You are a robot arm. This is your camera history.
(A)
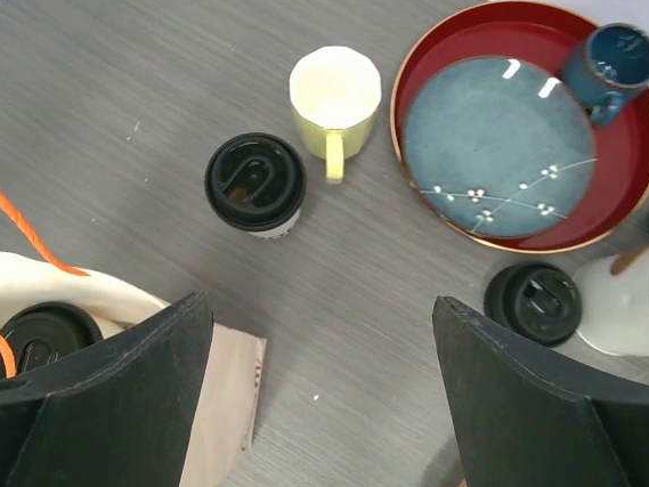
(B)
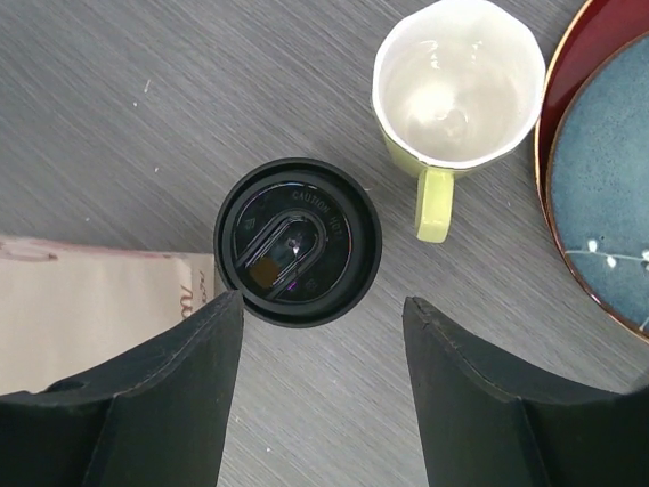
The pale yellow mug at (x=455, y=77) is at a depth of 25.4 centimetres.
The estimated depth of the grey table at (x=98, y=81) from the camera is 36.4 centimetres.
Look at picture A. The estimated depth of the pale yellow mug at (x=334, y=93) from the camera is 40.5 centimetres.
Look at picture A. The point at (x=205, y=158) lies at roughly 51.2 centimetres from the camera.
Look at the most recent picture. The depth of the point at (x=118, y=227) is 36.4 centimetres.
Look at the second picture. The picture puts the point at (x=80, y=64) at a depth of 36.6 centimetres.
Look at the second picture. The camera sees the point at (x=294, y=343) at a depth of 34.5 centimetres.
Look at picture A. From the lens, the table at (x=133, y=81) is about 53.2 centimetres away.
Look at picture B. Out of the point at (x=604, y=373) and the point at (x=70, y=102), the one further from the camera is the point at (x=70, y=102).
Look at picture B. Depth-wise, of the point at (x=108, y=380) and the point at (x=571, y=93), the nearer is the point at (x=108, y=380).
